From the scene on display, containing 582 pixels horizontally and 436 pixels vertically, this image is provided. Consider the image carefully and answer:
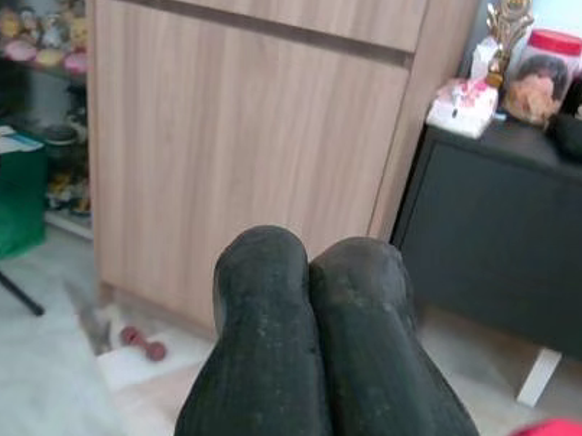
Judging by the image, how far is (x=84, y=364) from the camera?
1069mm

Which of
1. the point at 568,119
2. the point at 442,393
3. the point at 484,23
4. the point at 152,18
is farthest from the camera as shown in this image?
the point at 484,23

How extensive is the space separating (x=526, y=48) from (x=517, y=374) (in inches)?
26.01

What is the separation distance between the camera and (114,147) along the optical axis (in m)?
1.020

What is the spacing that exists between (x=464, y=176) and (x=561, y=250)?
0.635ft

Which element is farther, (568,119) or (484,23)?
(484,23)

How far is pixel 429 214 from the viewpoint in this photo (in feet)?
3.320

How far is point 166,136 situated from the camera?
0.969m

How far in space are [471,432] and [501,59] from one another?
1.183 m

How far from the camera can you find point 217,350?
7.1 centimetres

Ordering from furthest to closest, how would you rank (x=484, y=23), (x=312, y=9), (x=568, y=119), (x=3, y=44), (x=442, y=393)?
1. (x=3, y=44)
2. (x=484, y=23)
3. (x=568, y=119)
4. (x=312, y=9)
5. (x=442, y=393)

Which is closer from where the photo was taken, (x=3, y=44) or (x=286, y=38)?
(x=286, y=38)

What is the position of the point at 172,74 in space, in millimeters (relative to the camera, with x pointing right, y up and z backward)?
(-188, 227, -919)

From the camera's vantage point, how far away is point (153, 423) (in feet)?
3.229

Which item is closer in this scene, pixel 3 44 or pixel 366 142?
pixel 366 142

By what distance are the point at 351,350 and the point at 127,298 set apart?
1.184m

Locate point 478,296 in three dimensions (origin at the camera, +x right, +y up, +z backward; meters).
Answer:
(0.329, -0.139, -1.035)

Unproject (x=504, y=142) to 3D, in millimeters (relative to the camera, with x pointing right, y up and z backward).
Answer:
(344, 122, -963)

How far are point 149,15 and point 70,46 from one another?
53.0 cm

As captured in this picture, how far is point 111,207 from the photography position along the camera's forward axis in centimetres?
107.7

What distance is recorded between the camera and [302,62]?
834 millimetres

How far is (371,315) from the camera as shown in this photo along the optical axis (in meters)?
0.073

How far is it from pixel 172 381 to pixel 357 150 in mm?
560
